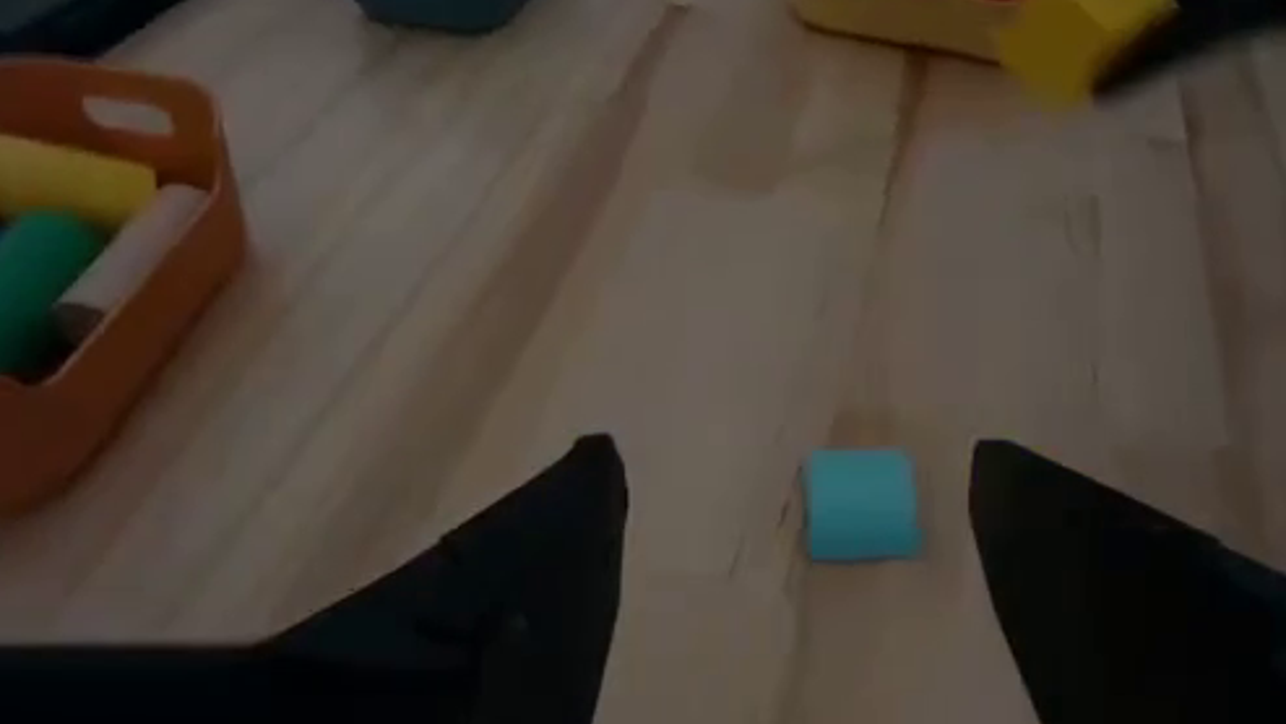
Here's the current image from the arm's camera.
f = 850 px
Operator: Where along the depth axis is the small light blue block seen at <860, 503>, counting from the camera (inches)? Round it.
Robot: Somewhere near 10 in.
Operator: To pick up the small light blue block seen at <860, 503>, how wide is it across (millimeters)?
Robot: 33 mm
